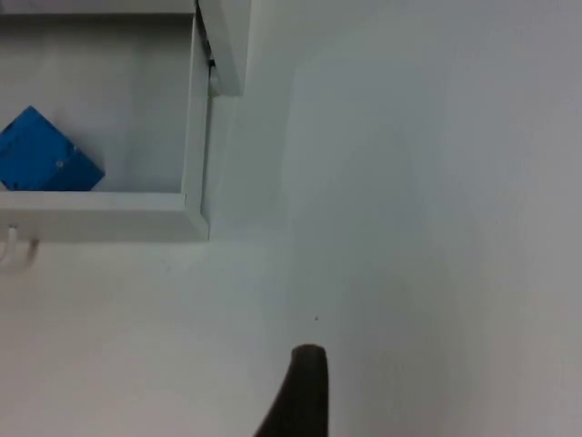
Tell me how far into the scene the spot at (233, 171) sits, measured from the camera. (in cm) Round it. 43
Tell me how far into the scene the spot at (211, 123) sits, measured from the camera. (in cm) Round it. 45
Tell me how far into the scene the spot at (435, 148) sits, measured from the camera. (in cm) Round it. 43
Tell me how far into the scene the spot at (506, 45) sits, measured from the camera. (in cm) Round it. 46
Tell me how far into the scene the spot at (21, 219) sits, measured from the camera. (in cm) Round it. 36
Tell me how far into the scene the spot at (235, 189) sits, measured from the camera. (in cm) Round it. 42
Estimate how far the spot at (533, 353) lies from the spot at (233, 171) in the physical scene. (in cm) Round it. 25
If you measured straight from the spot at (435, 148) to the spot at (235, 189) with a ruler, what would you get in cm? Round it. 16
